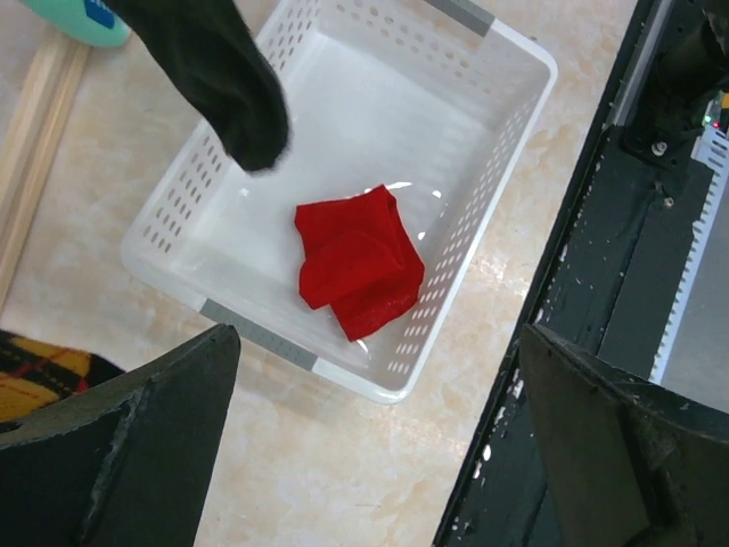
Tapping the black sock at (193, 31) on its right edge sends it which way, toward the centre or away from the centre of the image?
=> away from the centre
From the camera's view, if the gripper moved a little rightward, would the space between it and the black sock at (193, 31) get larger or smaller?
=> larger
